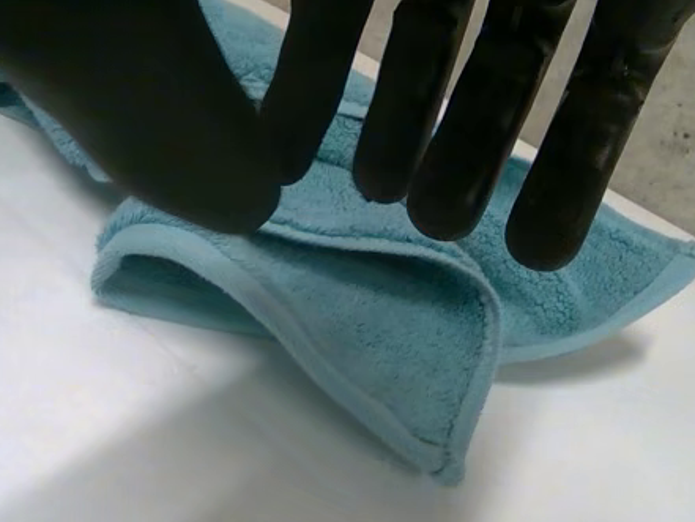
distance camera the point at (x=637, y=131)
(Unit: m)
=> 0.601 m.
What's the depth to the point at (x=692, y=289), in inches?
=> 19.4 in.
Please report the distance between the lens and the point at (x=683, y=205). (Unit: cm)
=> 59.4 cm.
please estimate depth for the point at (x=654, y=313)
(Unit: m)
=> 0.441 m.
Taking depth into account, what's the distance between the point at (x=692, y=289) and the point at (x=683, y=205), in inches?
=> 5.3 in.
